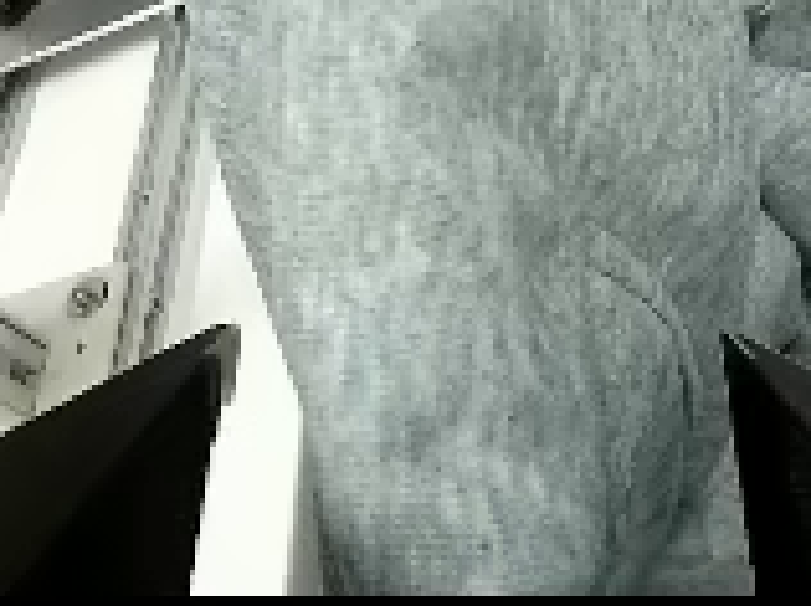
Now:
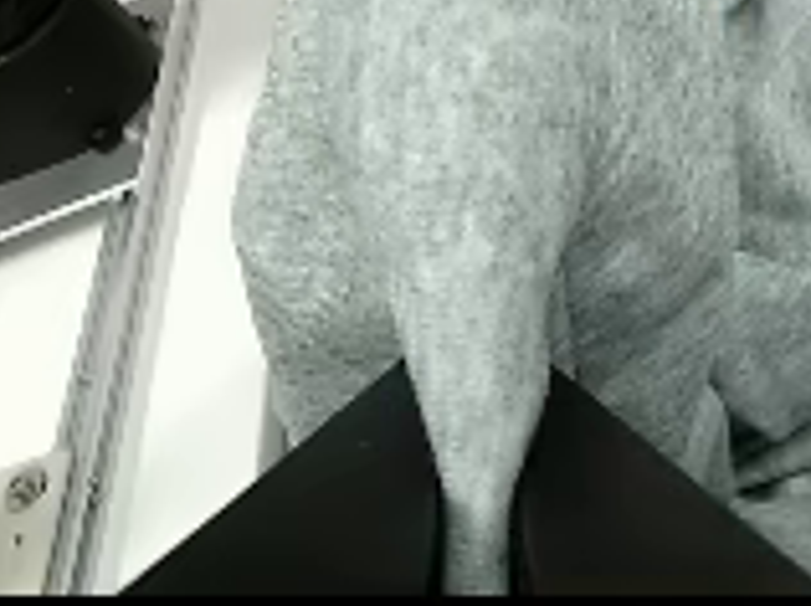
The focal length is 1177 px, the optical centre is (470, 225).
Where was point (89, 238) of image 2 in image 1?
[145, 51]
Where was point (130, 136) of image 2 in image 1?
out of view
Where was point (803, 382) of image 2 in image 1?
out of view
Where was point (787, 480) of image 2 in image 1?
out of view
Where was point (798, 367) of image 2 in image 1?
out of view
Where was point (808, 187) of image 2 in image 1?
out of view
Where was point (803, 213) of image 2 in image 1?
out of view
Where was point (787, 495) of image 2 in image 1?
out of view
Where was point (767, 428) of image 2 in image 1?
out of view
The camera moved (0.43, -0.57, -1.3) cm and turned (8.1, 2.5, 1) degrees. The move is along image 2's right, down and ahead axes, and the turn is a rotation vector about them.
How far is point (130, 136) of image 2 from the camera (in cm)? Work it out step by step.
Match in image 1: out of view, so can't triangulate
Depth: about 68.0 cm
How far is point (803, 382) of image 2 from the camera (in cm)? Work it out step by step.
Match in image 1: out of view, so can't triangulate
Depth: about 34.2 cm
